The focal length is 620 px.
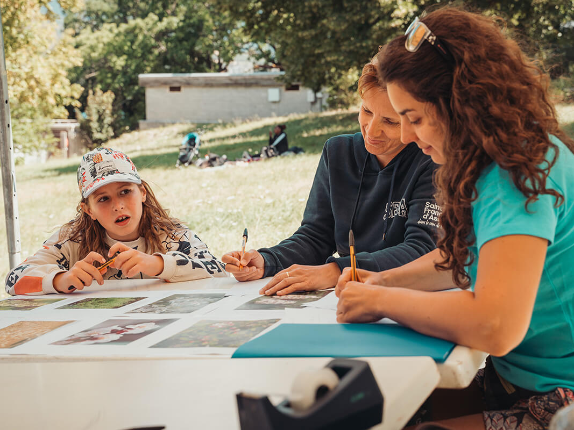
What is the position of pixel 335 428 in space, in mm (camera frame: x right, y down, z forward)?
(61, 267, 776)

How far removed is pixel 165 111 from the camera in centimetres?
2480

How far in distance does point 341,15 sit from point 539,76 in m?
10.8

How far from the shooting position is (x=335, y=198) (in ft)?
7.95

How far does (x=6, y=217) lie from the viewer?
3.32 meters

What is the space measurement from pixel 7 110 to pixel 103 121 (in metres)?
27.1

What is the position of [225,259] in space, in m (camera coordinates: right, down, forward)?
(-0.21, 0.15, 2.11)

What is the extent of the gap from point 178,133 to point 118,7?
69.7ft

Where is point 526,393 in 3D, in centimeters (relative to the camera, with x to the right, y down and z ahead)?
(51, 38, 134)

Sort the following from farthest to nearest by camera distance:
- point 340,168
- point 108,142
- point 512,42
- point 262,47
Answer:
point 262,47
point 108,142
point 340,168
point 512,42

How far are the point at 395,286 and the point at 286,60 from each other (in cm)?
1336

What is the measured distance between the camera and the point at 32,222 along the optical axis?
8.56 m

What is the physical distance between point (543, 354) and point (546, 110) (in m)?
0.50

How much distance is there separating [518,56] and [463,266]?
465 mm

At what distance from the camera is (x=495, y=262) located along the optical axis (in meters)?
1.11

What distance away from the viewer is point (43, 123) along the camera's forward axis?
2931cm

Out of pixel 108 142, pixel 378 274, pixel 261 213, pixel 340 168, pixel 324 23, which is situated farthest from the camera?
pixel 108 142

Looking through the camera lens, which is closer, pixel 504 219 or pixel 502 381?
pixel 504 219

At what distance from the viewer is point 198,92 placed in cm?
2405

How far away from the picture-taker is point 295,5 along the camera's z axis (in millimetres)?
12964

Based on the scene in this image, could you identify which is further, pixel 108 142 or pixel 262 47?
pixel 262 47

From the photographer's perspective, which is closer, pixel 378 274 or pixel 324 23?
pixel 378 274

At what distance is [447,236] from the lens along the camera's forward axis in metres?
1.38
